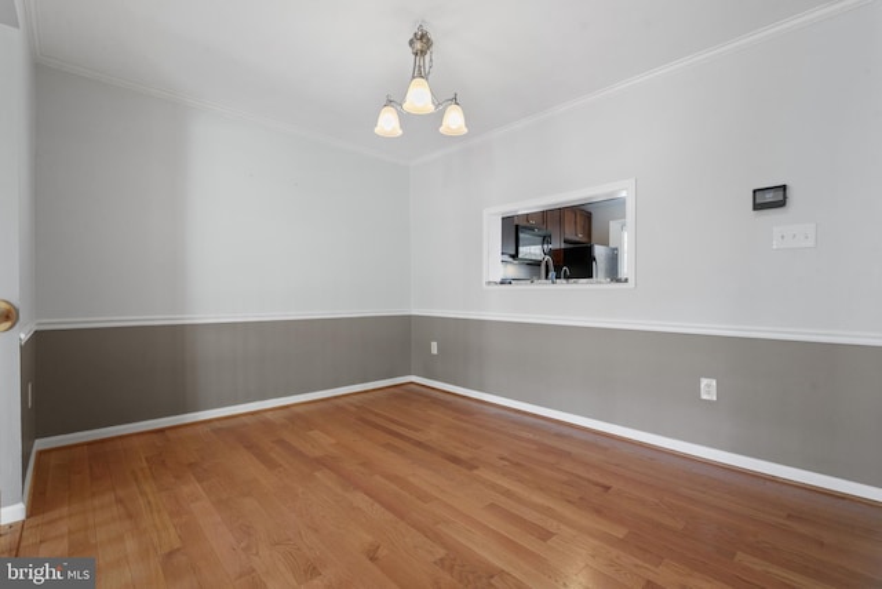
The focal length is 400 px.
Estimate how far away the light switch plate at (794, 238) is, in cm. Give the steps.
Edges: (772, 237), (816, 235)
Physical span ~ 23.8 cm
Span in pixels = sqrt((816 - 772)**2 + (237 - 235)**2) = 44 px
Distance from the camera = focal length * physical span / span in pixels = 400 * 23.8 / 44 = 216.4 cm
